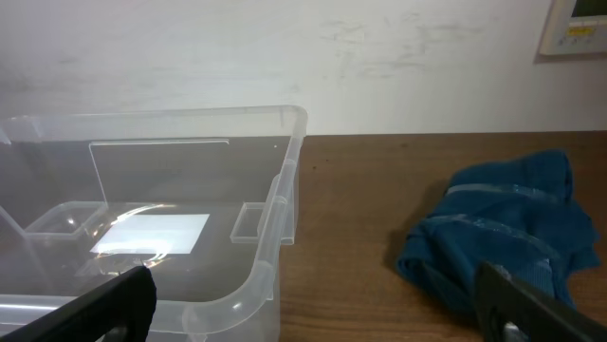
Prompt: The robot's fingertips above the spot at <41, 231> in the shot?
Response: No.

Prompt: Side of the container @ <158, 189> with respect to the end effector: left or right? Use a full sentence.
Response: For alignment with the container @ <158, 189>, the direction of travel is left.

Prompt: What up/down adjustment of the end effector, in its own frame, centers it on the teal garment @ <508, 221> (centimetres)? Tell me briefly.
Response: Move the gripper 8.9 centimetres down.

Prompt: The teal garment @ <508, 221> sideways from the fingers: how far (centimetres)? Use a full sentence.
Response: Taken left-right from the claw, the teal garment @ <508, 221> is located 19.1 centimetres to the right.

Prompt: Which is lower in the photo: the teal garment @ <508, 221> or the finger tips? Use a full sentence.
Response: The finger tips are lower in the photo.

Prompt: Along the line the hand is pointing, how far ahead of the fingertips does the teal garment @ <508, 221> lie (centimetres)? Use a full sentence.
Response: For the fingertips to be even with the teal garment @ <508, 221>, the arm must advance 16.6 centimetres.

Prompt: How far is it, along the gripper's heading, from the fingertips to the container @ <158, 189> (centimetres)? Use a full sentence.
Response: Ignoring sideways offset, the container @ <158, 189> is ahead of the fingertips along the approach axis by 29.3 centimetres.

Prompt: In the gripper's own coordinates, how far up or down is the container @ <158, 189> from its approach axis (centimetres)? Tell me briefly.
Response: Move 12.5 centimetres down.

